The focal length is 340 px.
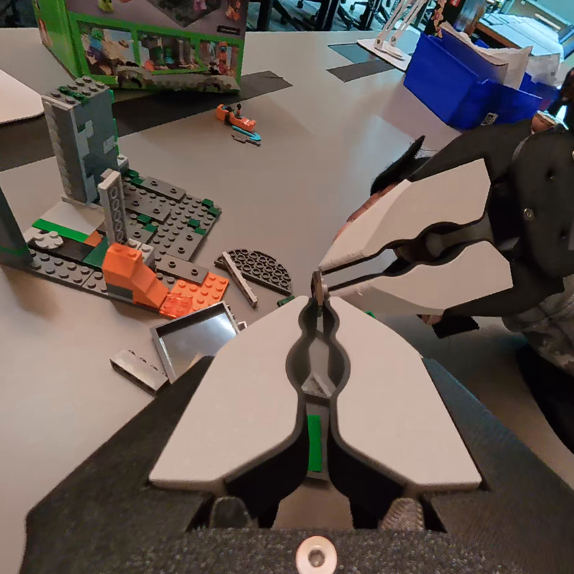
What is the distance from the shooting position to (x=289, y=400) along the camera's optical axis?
7.8 centimetres

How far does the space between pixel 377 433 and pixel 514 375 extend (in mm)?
298

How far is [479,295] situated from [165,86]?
427 millimetres

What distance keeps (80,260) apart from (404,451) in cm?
24.1

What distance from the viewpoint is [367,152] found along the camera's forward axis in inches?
20.37

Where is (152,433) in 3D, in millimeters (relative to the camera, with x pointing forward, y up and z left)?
(72, -32, 28)

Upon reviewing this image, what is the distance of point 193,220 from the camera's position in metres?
0.30

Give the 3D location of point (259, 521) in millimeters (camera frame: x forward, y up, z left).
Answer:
(164, -123, 13)

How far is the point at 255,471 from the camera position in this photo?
0.06 meters

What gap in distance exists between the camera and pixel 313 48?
2.622ft

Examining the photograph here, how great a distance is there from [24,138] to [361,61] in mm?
810

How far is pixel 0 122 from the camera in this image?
0.32 meters

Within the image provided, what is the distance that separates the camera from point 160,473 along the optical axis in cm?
6.3

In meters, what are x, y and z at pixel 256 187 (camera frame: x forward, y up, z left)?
(0.369, 0.098, 0.027)

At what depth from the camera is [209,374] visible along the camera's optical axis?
88mm

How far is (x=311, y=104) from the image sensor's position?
0.57 m
